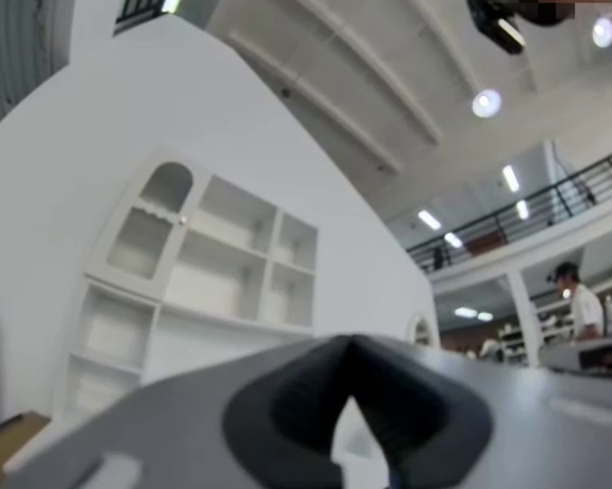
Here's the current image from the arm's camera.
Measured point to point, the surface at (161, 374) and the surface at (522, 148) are 669.8 centimeters apart.
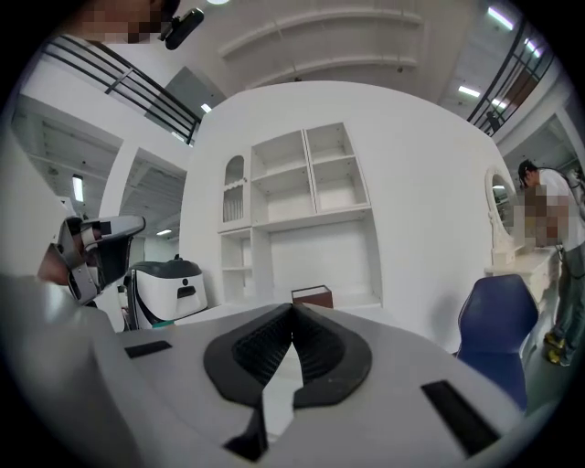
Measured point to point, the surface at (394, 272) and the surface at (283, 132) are 144.6 centimeters apart.
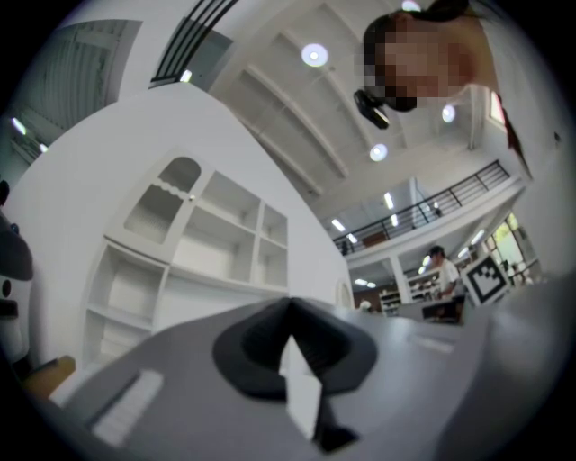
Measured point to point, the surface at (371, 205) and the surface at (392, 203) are 106.5 centimeters apart.
